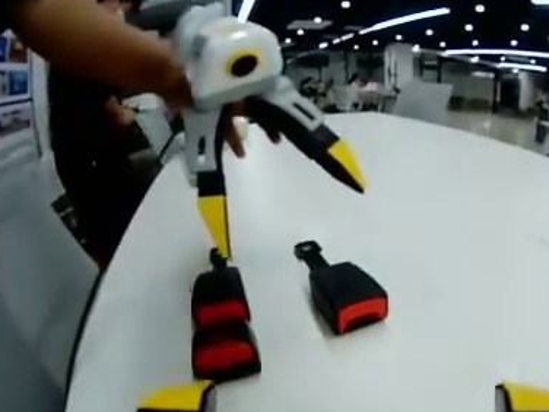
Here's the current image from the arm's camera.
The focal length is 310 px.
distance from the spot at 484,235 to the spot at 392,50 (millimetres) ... 6577
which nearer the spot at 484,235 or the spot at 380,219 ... spot at 484,235
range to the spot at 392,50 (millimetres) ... 5586
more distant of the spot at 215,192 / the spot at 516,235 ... spot at 516,235
